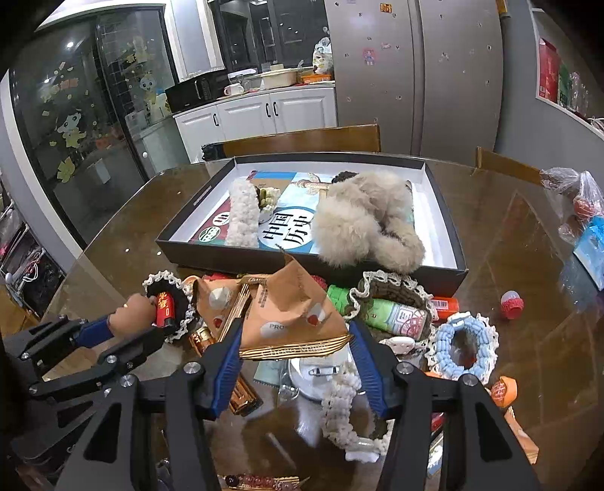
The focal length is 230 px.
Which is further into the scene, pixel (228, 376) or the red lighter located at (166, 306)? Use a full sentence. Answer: Looking at pixel (228, 376) and the red lighter located at (166, 306), the one further back is the red lighter located at (166, 306).
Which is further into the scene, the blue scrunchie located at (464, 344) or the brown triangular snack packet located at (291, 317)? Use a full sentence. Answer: Looking at the blue scrunchie located at (464, 344) and the brown triangular snack packet located at (291, 317), the one further back is the blue scrunchie.
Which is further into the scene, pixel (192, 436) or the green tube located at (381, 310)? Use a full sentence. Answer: Looking at pixel (192, 436) and the green tube located at (381, 310), the one further back is the green tube located at (381, 310).
